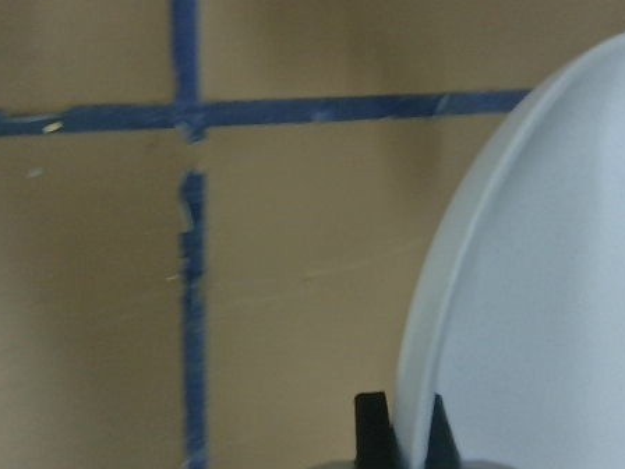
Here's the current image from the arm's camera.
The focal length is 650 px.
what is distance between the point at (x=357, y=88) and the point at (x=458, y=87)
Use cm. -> Approximately 4.6 cm.
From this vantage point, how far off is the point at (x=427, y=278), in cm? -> Around 14.5 cm.
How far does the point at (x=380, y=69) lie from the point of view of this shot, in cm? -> I'd say 26.0 cm.
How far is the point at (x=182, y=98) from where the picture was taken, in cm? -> Approximately 24.4 cm.
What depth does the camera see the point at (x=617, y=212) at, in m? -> It's roughly 0.206 m from the lens.
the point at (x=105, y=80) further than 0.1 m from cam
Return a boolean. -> true
